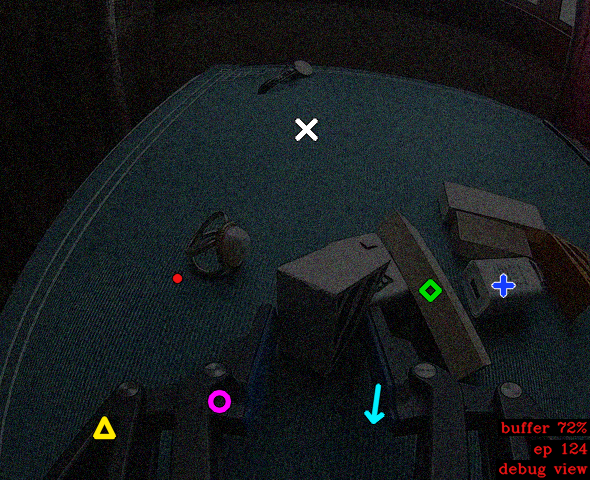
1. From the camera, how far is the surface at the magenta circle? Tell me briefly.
Maybe 7.0 cm.
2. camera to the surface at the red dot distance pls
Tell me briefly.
Roughly 15.5 cm from the viewpoint.
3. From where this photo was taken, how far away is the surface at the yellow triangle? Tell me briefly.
It's about 5.3 cm away.
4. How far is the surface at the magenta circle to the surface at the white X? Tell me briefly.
Just about 25.7 cm.
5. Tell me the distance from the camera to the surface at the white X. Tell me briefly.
Depth: 27.5 cm.
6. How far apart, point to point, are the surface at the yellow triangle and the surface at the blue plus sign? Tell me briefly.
My estimate is 17.6 cm.
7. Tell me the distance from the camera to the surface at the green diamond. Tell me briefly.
It's 12.0 cm away.
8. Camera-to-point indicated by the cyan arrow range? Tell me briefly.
It's 10.6 cm away.
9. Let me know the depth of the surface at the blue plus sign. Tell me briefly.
12.6 cm, roughly.
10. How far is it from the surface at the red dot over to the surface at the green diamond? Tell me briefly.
Approximately 13.0 cm.
